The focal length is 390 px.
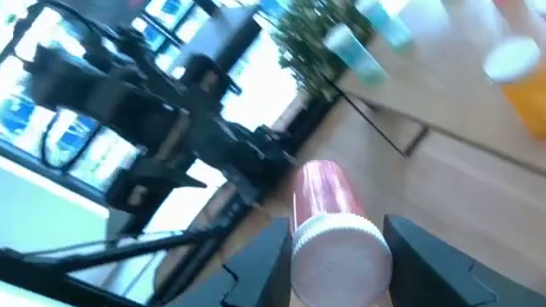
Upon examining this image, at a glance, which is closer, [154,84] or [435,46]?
[435,46]

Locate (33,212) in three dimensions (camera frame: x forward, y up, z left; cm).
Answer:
(293.0, -43.7, 174.5)

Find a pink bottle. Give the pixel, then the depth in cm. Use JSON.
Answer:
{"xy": [331, 232], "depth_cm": 9.1}

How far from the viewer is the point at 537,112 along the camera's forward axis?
0.20 m

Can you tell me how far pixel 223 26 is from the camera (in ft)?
3.72

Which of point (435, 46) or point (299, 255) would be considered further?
point (435, 46)

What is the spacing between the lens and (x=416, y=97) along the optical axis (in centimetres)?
32.7

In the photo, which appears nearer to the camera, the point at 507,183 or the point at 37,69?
the point at 507,183

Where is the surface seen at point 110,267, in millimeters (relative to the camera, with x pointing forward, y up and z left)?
(773, -224, 317)

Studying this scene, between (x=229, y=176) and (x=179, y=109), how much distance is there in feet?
0.96

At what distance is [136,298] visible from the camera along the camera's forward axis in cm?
77.1

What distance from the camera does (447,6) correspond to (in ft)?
1.20

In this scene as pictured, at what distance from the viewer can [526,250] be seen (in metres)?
0.33

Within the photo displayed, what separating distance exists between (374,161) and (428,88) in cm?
23.9

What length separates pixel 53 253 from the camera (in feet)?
2.22

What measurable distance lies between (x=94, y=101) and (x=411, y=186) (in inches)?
14.85

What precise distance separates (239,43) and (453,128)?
816mm

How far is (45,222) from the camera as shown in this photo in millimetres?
2967
